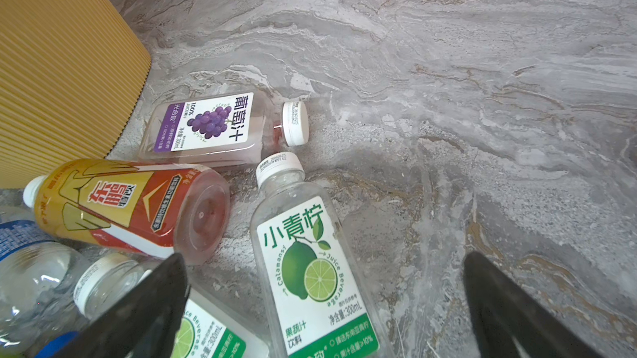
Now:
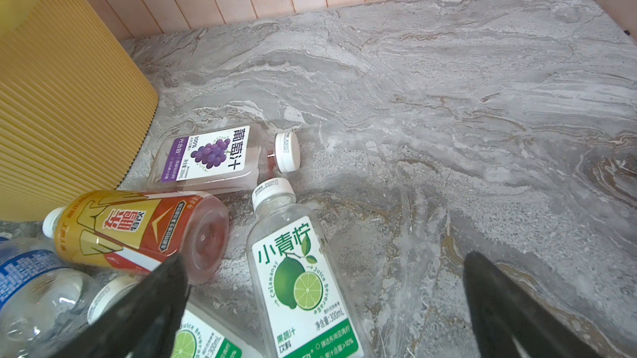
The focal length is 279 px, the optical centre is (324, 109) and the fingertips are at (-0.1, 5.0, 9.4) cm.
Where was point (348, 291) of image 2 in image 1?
[362, 278]
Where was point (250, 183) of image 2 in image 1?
[254, 157]
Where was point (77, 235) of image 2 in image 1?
[59, 208]
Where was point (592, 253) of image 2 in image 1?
out of view
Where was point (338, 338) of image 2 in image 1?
[355, 335]
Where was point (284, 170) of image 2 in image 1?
[291, 143]
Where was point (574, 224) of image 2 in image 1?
[618, 215]
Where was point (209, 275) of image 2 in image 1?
[208, 254]
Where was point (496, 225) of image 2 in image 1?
[529, 213]
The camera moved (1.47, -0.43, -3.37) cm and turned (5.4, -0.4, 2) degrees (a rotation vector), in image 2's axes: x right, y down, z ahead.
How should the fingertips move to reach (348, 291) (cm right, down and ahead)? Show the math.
Same point in image 1: (362, 278)
Lens distortion: small
Corrected for the turn = (362, 278) rotated by (-5.4, 0.4, -2) degrees = (373, 315)
Disparity in x = 373 - 348 = 25 px
Pixels from centre = 373 - 324 = 49 px
Depth = (focal length · move right - pixels from centre · move ahead) / disparity = (279 · 1.47 - 49 · (-3.37)) / 25 = (410.13 - (-165.13)) / 25 = 575.26 / 25 = 23.0 cm
Right of the camera ≈ 2.0 cm
Down from the camera ≈ 14.1 cm
Offset = (right, down, depth) - fingertips = (2.0, 14.1, 23.0) - (-0.1, 5.0, 9.4) = (2.1, 9.1, 13.6) cm
Between the fingers? no
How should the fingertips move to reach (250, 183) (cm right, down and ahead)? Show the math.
Same point in image 1: (254, 157)
Lens distortion: small
Corrected for the turn = (254, 157) rotated by (-5.4, 0.4, -2) degrees = (257, 187)
Disparity in x = 257 - 250 = 7 px, too small to triangulate
Depth ≈ 28.5 cm
Right of the camera ≈ -7.5 cm
Down from the camera ≈ 7.2 cm
Offset = (right, down, depth) - fingertips = (-7.5, 7.2, 28.5) - (-0.1, 5.0, 9.4) = (-7.4, 2.2, 19.1) cm
Between the fingers? no
